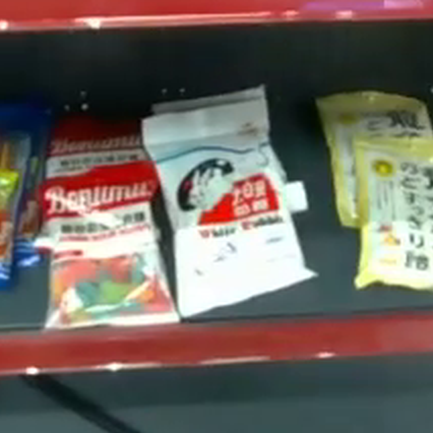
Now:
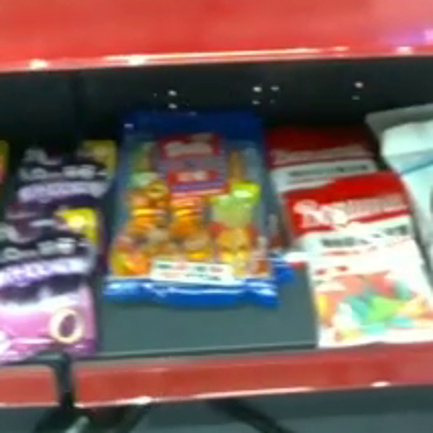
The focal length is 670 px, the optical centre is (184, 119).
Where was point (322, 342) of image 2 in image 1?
[48, 324]
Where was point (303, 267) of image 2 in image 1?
[47, 252]
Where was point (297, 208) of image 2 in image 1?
[47, 194]
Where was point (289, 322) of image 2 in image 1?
[24, 304]
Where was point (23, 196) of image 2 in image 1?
out of view
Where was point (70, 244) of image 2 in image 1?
out of view
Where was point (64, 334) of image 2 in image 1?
out of view
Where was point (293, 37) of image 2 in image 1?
out of view
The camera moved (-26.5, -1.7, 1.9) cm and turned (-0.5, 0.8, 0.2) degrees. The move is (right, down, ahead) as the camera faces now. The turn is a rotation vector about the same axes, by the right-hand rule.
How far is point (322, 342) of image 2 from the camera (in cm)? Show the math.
In image 1: (48, 324)
Lens distortion: small
Without the rotation = (48, 324) rotated by (0.5, -0.8, -0.2) degrees = (39, 319)
Parallax in x = 39 - 322 = -283 px
Pixels from centre = 39 - 184 = -145 px
Depth = (focal length * move right - pixels from centre * move ahead) / parallax = (670 * (-26.5) - (-145) * 1.9) / (-283) = (-17755 - (-275.5)) / (-283) = -17479.5 / (-283) = 61.8 cm
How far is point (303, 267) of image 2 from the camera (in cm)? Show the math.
In image 1: (47, 252)
Lens distortion: small
Without the rotation = (47, 252) rotated by (0.5, -0.8, -0.2) degrees = (38, 247)
Parallax in x = 38 - 303 = -265 px
Pixels from centre = 38 - 184 = -146 px
Depth = (focal length * move right - pixels from centre * move ahead) / parallax = (670 * (-26.5) - (-146) * 1.9) / (-265) = (-17755 - (-277.4)) / (-265) = -17477.6 / (-265) = 66.0 cm
